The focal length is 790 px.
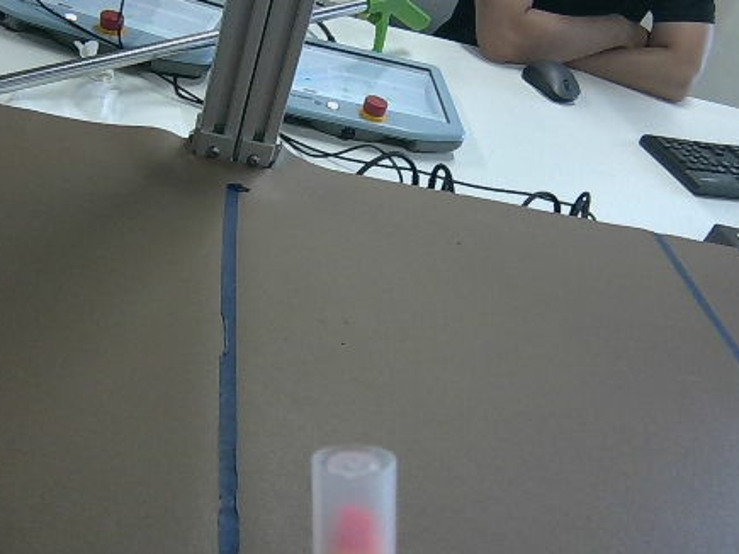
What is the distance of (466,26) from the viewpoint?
139.3 cm

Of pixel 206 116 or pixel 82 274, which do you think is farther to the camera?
pixel 206 116

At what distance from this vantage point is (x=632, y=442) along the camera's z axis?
0.516m

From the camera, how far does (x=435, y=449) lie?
0.458 meters

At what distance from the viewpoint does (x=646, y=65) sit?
1.375 m

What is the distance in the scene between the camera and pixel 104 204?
532mm

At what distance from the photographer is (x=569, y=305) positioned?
61.7 centimetres

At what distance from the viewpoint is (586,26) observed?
1.340m

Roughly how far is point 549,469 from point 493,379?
2.75 inches

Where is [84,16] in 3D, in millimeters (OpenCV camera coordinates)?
(-346, -317, 921)

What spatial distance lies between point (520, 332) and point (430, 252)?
93 mm

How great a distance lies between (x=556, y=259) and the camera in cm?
66.3

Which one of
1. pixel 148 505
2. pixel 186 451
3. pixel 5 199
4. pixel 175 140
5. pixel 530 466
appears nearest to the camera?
pixel 148 505

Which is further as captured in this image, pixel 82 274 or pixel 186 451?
pixel 82 274

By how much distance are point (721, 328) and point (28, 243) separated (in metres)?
0.528

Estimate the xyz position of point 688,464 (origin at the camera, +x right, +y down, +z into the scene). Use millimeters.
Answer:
(198, 116, 518)

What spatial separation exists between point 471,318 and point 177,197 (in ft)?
0.747

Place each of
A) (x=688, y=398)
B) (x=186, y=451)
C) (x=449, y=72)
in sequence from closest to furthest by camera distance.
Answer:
(x=186, y=451)
(x=688, y=398)
(x=449, y=72)

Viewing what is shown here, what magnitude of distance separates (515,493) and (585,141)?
79.8cm

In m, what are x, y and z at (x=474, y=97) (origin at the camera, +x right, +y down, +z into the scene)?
(0.153, -0.261, 1.155)

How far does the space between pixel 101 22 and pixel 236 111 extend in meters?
0.413

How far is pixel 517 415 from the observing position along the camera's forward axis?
502 millimetres

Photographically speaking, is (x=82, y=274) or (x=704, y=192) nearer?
(x=82, y=274)
